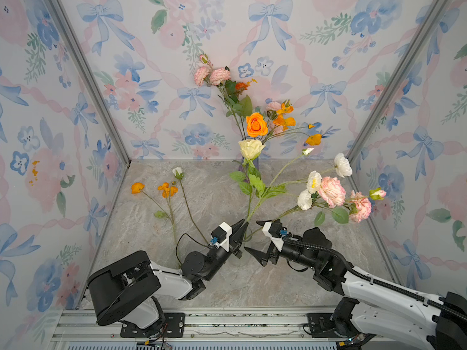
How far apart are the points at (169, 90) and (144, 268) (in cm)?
74.4
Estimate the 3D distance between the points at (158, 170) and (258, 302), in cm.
77.0
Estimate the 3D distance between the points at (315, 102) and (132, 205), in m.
0.94
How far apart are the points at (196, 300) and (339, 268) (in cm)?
48.5
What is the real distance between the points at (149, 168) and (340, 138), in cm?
98.1
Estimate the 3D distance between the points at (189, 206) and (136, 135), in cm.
45.1
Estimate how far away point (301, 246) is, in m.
0.63
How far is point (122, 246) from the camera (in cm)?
93.3
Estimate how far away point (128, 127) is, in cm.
110.6
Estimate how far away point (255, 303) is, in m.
0.81
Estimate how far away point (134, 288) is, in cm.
49.5
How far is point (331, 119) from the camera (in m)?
1.06
